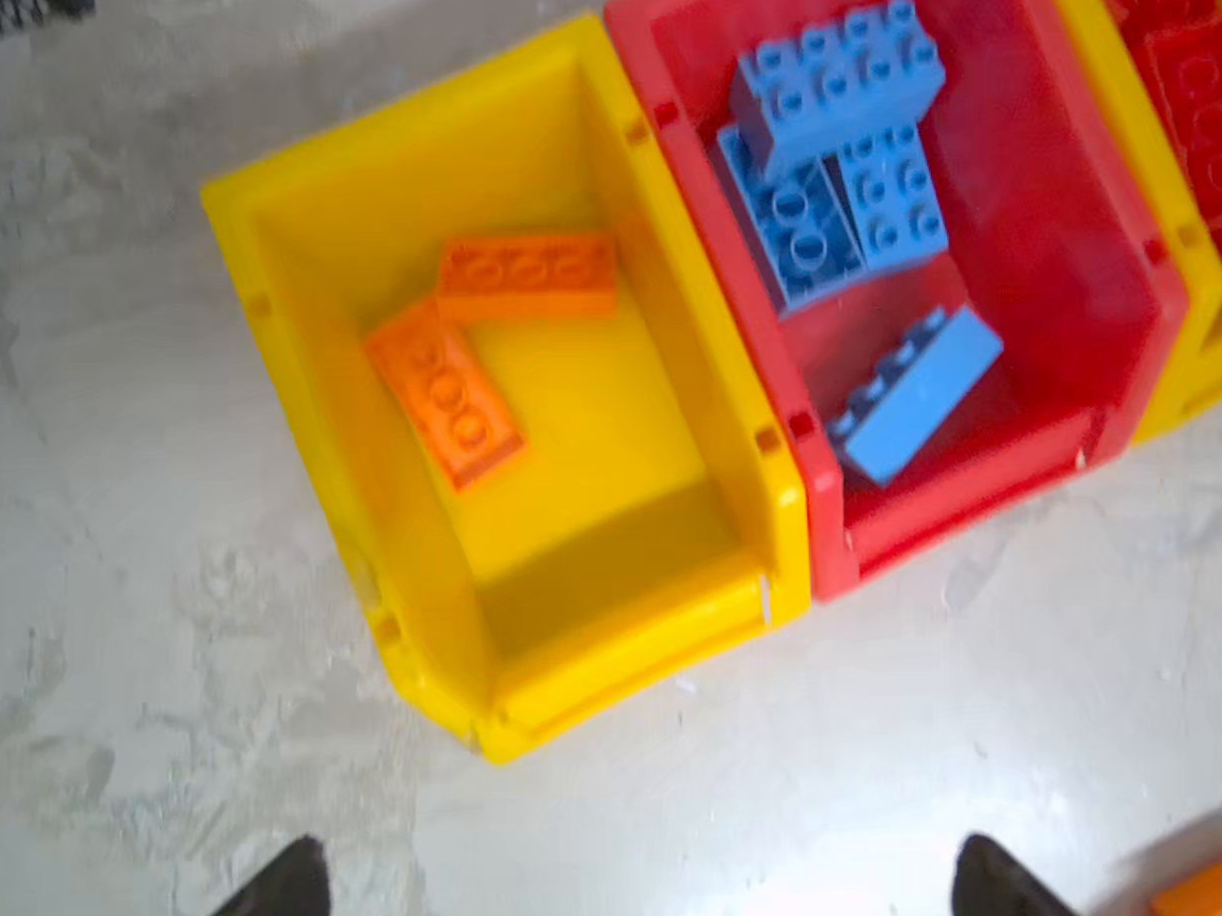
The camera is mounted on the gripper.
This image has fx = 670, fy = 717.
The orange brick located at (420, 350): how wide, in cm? Just about 3.1 centimetres.
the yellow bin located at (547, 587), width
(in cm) Probably around 12.0 centimetres.
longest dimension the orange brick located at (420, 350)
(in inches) It's about 2.4 inches long.
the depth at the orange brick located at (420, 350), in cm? Close to 24.7 centimetres.
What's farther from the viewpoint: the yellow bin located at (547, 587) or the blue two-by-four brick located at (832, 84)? I think the yellow bin.
